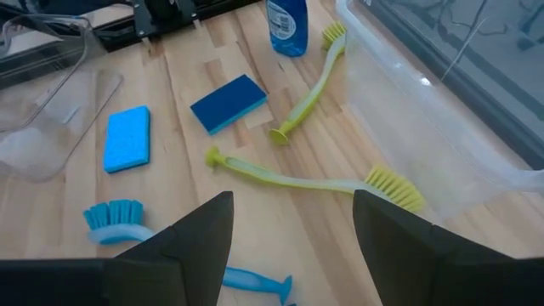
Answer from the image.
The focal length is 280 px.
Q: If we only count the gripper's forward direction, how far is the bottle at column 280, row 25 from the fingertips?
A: 15.1 in
